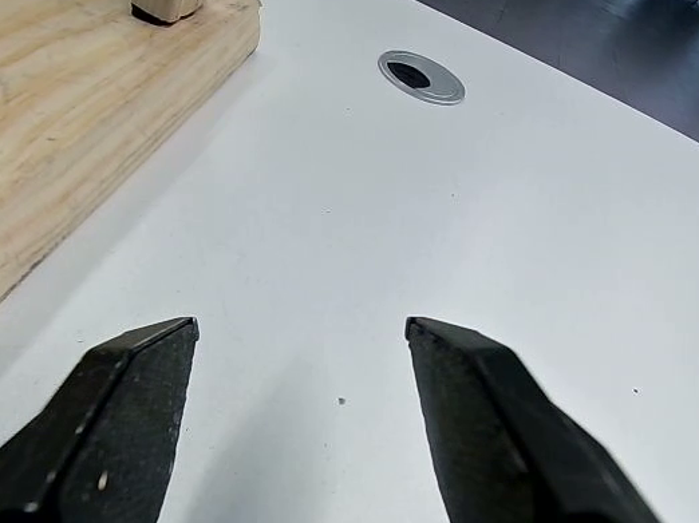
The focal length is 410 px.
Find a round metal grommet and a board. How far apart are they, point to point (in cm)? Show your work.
Round metal grommet: at (422, 78), depth ≈ 26.4 cm
Board: at (30, 92), depth ≈ 12.6 cm
Gap across the image ≈ 18.0 cm
Depth gap = 26.4 − 12.6 = 13.8 cm
Distance = √(gap across the image² + depth gap²) = √(18.0² + 13.8²) = 22.7 cm
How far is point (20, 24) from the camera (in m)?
0.145
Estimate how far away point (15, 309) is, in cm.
11.5
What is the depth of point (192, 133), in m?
0.179
